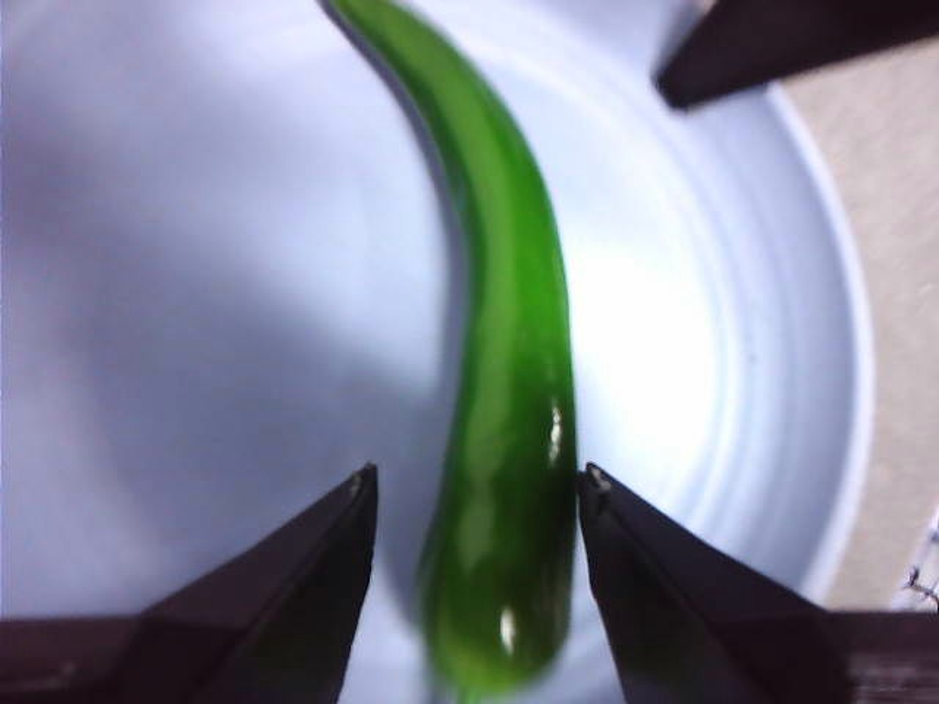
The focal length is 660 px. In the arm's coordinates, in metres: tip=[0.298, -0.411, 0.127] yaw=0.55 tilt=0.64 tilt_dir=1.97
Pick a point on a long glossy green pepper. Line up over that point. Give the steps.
Long glossy green pepper: pixel (508, 409)
Going straight down, the gripper lands at: (469, 496)
Error right in the picture ≈ 0.009 m
Error up in the picture ≈ 0.021 m
Picture right, in the arm's axes = (cos(yaw), sin(yaw)) = (cos(0.55), sin(0.55)) = (0.853, 0.523)
Picture up, in the arm's axes = (-sin(yaw), cos(yaw)) = (-0.523, 0.853)
Move = error right · picture right + error up · picture up = 0.009 · (0.853, 0.523) + 0.021 · (-0.523, 0.853) = (-0.003, 0.023) m
Goal = tip + move = (0.298, -0.411) + (-0.003, 0.023) = (0.295, -0.388) m
Distance to move = √((-0.003)² + 0.023²) = 0.023 m
Already lined up (within 0.02 m)? 0.023 ≥ 0.02, so no
